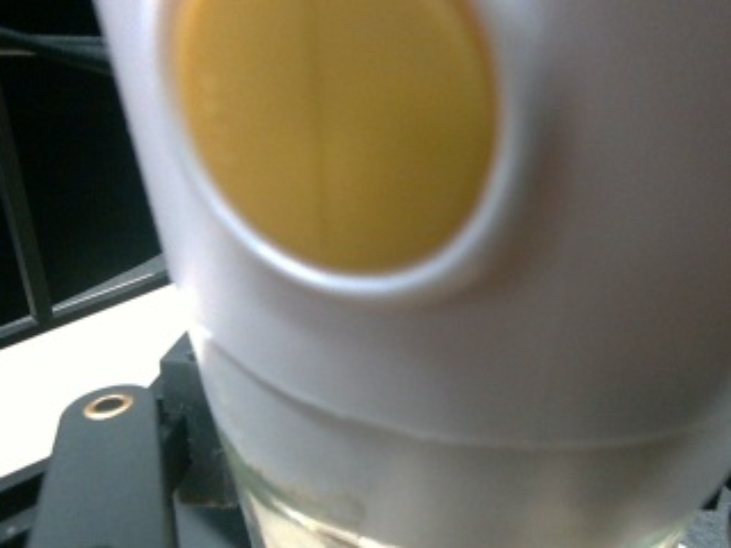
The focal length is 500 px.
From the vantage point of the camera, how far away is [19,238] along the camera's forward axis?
309 mm

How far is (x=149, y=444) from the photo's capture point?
0.223 ft

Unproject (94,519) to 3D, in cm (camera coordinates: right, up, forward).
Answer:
(-3.1, -2.8, 5.7)

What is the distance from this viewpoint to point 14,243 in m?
0.31

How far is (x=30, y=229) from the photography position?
0.31m

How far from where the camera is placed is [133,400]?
76 mm

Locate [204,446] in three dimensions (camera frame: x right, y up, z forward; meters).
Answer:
(-0.027, -0.029, 0.084)

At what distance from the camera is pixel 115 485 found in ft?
0.20

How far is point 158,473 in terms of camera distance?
0.06 meters

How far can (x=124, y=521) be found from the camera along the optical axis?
0.187ft

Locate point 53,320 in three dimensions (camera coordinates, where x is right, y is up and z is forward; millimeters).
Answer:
(-207, -31, 338)

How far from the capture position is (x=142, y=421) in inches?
2.83
